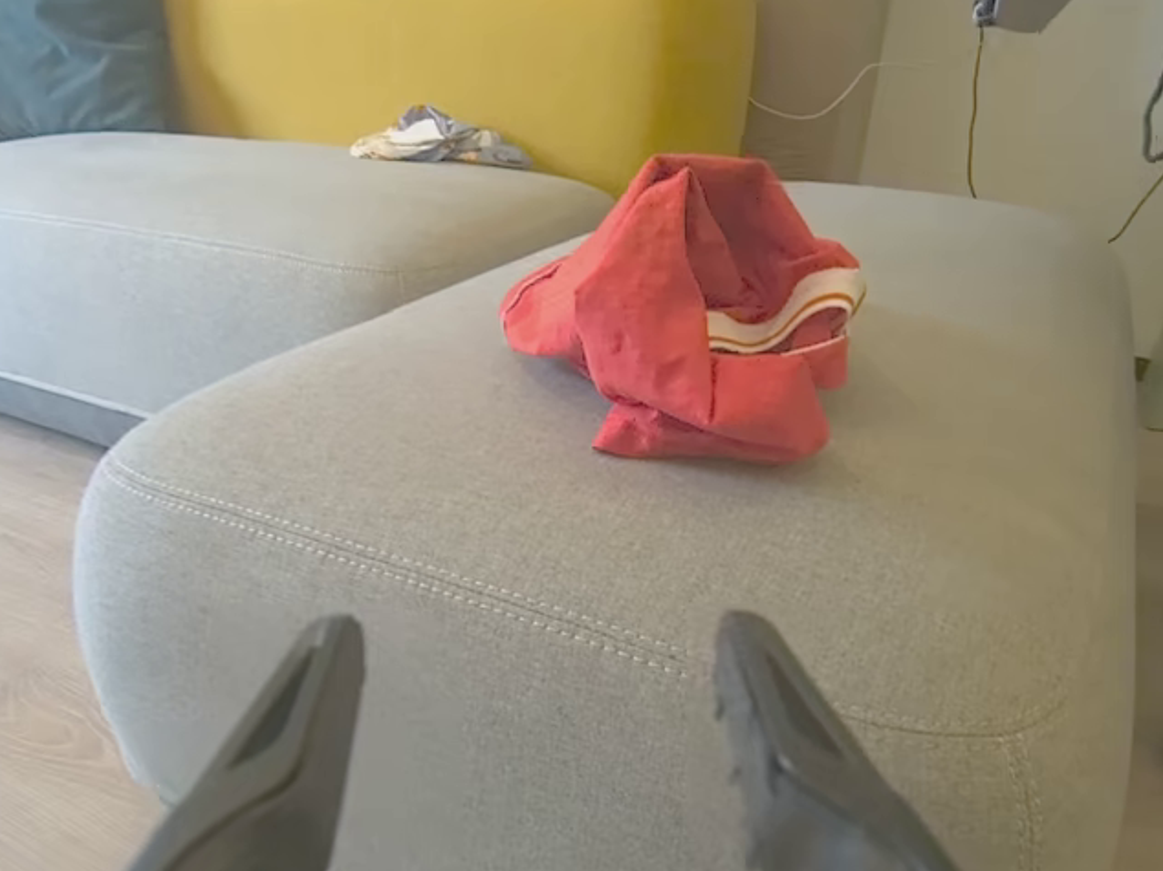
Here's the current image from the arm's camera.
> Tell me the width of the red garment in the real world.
about 14.7 cm
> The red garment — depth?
about 40.8 cm
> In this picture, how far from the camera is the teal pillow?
about 142.8 cm
